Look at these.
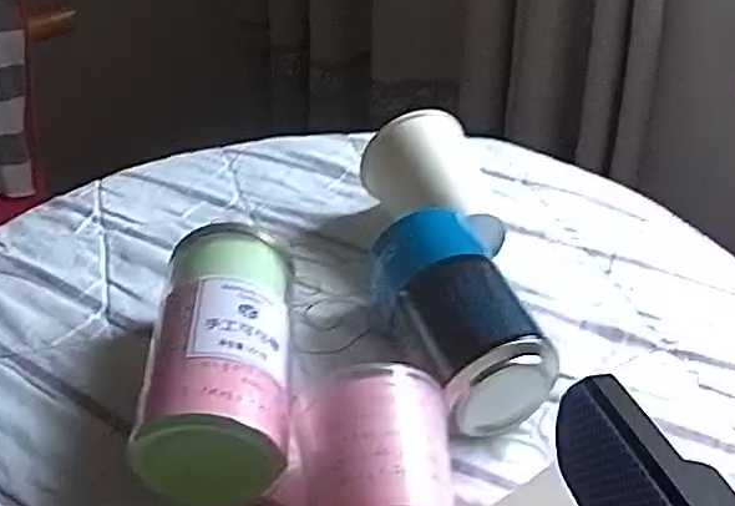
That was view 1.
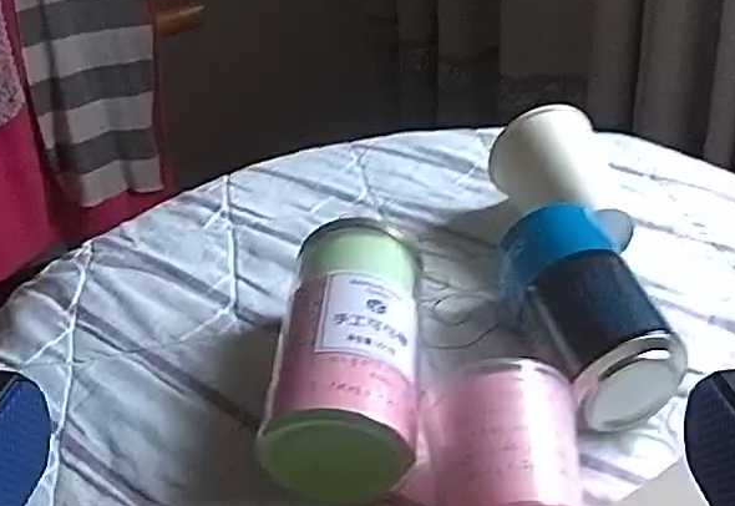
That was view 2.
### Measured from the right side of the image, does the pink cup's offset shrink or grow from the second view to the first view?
grow

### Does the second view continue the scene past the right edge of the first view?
no

